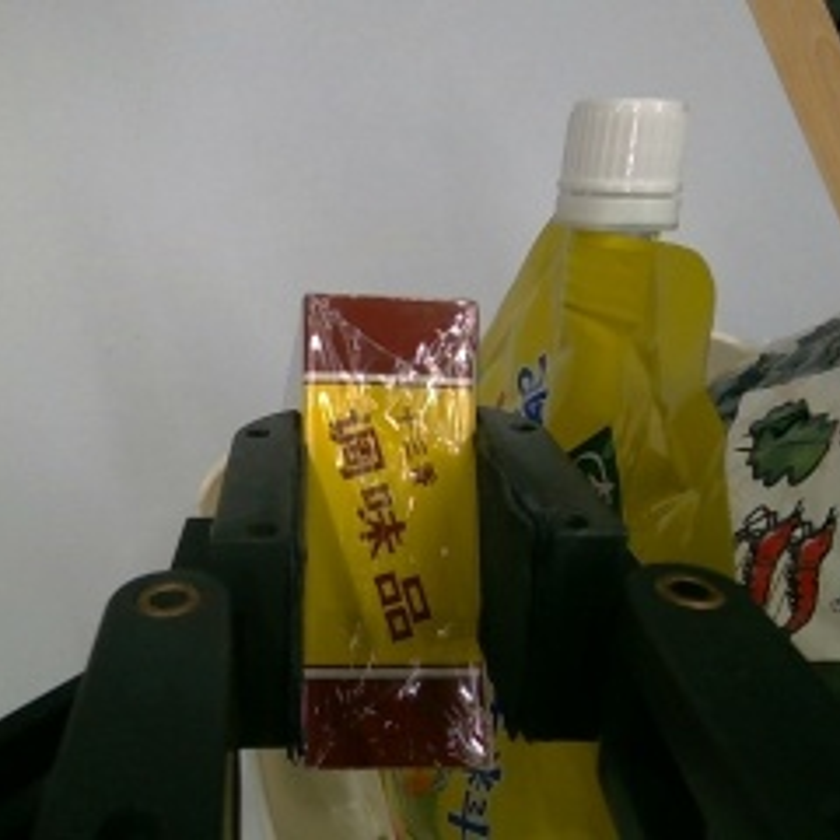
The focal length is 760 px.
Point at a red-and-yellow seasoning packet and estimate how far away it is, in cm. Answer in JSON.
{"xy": [390, 656], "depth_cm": 9.3}
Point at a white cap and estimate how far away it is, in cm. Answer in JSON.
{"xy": [624, 145], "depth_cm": 12.7}
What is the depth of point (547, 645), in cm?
7.6
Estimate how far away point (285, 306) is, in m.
0.32
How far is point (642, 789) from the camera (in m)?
0.07
